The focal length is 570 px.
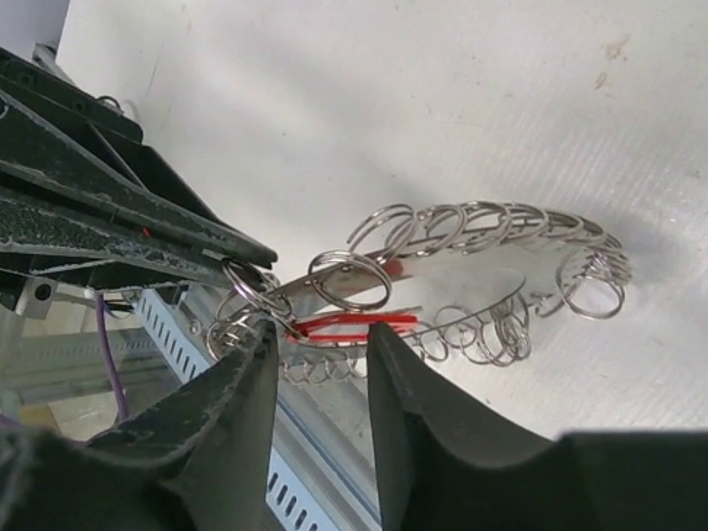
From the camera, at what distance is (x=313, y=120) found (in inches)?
13.92

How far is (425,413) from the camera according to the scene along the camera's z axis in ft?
0.29

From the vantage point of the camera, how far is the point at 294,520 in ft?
1.20

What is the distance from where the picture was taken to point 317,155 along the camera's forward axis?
1.154 feet

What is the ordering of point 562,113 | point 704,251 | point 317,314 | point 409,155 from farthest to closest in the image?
point 409,155 → point 562,113 → point 704,251 → point 317,314

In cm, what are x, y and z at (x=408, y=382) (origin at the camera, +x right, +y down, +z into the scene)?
(0.9, 2.1, 10.1)

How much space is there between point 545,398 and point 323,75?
8.84 inches

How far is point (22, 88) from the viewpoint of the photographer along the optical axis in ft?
0.53

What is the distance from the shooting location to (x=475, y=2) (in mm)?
282

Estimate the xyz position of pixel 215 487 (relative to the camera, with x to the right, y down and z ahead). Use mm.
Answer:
(-16, 26, 65)

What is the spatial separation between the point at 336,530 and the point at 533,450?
30.5cm

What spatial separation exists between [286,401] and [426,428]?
30.5 centimetres

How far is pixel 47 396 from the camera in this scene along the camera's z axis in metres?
0.80

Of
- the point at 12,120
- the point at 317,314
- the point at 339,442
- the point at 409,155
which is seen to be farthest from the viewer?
the point at 339,442

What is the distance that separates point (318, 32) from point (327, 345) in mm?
247

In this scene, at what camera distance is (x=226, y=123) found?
16.15 inches

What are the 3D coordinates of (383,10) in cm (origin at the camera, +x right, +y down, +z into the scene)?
(1.6, -14.3, 31.9)

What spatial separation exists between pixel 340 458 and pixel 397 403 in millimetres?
266

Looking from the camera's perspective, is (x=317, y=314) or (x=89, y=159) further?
(x=317, y=314)

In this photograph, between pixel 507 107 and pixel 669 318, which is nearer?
pixel 669 318

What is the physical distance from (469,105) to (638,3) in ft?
0.27

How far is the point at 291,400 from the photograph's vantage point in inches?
14.55

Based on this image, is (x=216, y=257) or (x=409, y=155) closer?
(x=216, y=257)
